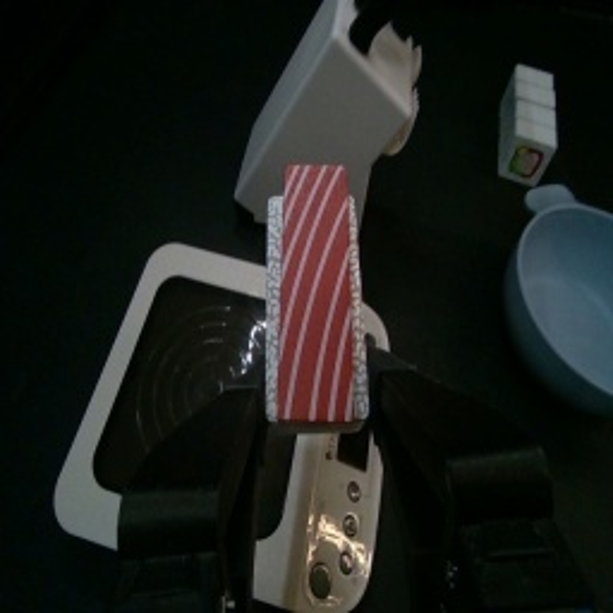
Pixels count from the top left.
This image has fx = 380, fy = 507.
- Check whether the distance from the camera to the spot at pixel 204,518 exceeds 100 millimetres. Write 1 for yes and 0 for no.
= 0
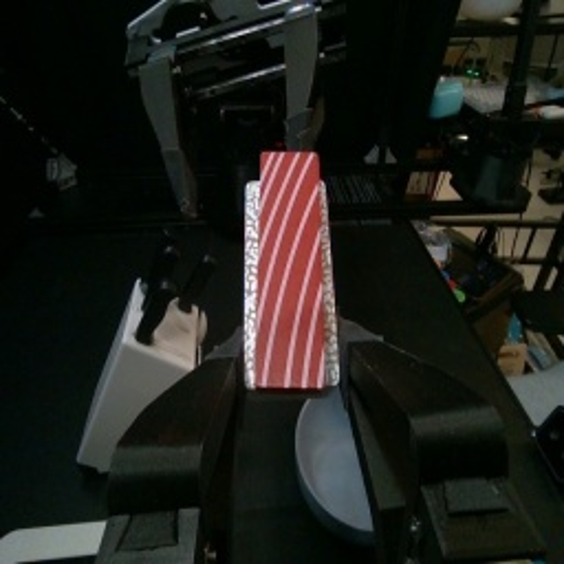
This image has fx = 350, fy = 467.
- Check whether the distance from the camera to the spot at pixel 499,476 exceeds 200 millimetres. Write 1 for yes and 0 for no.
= 0
